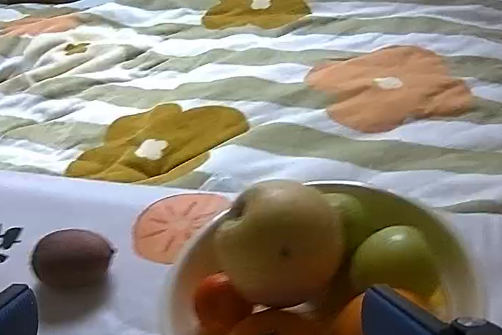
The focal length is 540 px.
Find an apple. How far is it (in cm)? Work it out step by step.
Pixel: (278, 242)
Edge pixels: (244, 296), (317, 189)
Size in pixels = sqrt((317 - 244)**2 + (296 - 189)**2) = 130 px
Physical size ~ 7.2 cm
Distance from the camera = focal length * physical size / size in pixels = 540 * 7.2 / 130 = 29.9 cm
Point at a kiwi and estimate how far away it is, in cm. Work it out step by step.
Pixel: (70, 259)
Edge pixels: (73, 228), (73, 287)
Size in pixels = 287 - 228 = 59 px
Physical size ~ 4.5 cm
Distance from the camera = focal length * physical size / size in pixels = 540 * 4.5 / 59 = 41.2 cm
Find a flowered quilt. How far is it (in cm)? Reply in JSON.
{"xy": [461, 96], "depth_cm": 81.1}
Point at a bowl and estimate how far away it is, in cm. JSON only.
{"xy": [461, 287], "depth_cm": 30.1}
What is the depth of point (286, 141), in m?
0.804
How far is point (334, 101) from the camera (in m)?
0.865
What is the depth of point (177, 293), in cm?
33.8
